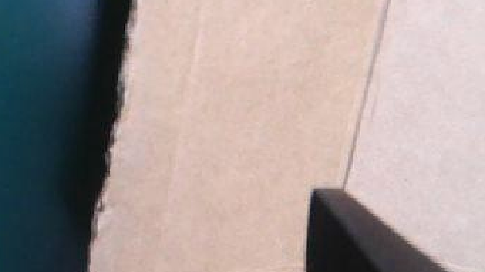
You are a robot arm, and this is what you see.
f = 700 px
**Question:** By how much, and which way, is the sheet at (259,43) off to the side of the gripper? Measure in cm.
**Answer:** Right: 4 cm

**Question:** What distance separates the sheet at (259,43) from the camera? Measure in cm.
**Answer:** Approx. 22 cm

